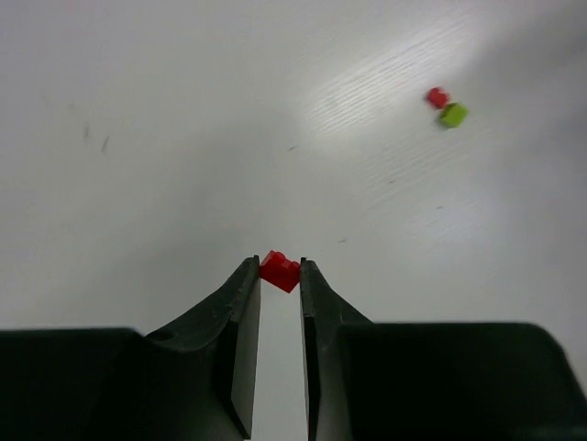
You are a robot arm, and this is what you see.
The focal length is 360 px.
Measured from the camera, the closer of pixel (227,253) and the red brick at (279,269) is the red brick at (279,269).
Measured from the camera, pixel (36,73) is 29 centimetres away.
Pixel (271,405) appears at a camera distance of 36 centimetres.
